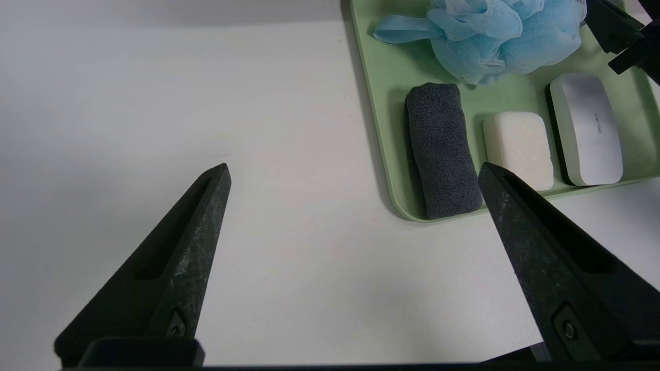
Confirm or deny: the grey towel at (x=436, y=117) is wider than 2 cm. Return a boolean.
True

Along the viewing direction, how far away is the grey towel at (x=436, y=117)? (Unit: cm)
The camera is 30.6 cm from the grey towel at (x=436, y=117).

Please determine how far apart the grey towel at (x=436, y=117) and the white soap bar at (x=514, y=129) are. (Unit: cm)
Around 9.8 cm, point to point.

